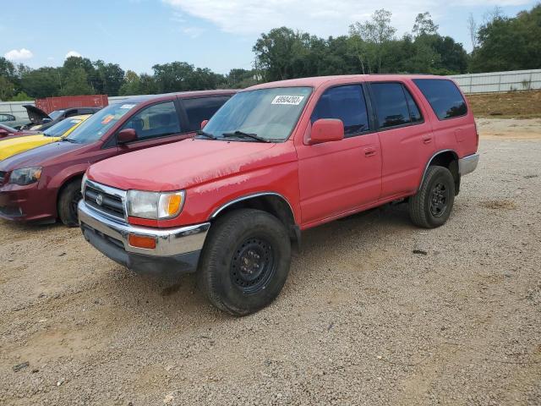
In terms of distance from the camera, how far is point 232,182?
10.5 ft

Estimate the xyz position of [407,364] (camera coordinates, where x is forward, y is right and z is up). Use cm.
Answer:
(273, 91, -107)

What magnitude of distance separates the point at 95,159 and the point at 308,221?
11.7ft

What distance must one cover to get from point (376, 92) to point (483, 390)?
307cm

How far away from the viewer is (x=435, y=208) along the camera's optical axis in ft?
17.2

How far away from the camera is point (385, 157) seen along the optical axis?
439cm

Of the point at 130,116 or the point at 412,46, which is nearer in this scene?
the point at 130,116

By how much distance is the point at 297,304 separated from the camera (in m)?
3.58

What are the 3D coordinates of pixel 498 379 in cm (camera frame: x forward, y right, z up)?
(256, 141, -109)

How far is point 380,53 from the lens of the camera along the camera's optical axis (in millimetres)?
73188

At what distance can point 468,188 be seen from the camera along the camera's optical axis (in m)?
7.18

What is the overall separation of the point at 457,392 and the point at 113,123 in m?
5.51

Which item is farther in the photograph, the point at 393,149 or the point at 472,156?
the point at 472,156

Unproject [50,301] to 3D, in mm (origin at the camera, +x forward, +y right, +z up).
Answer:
(3861, -2053, -918)

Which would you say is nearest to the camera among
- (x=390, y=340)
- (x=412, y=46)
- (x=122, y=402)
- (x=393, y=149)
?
(x=122, y=402)

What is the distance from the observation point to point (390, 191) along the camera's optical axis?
4.58m

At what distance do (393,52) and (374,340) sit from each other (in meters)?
78.0

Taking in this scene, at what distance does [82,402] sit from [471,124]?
5.35 meters

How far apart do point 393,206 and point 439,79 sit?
1757 mm

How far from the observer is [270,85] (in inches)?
174

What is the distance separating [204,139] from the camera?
4152mm

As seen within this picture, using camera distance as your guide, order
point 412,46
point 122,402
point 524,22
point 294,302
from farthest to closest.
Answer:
point 412,46
point 524,22
point 294,302
point 122,402
